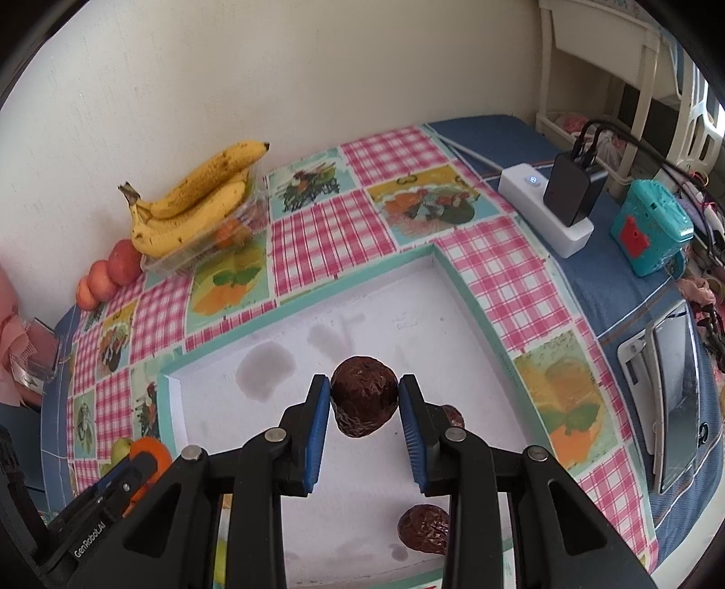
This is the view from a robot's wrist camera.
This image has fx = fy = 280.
estimated depth of pixel column 154, row 402:
24 cm.
pixel column 178, row 117 or pixel column 453, row 283 farther away:
Pixel column 178, row 117.
pixel column 226, row 145 camera distance:
32 cm.
depth to pixel column 266, row 215:
32 cm.
pixel column 154, row 416 or pixel column 471, row 113 farther away:
Pixel column 471, row 113.
line length pixel column 226, row 145 to pixel column 178, row 117:
9 cm.
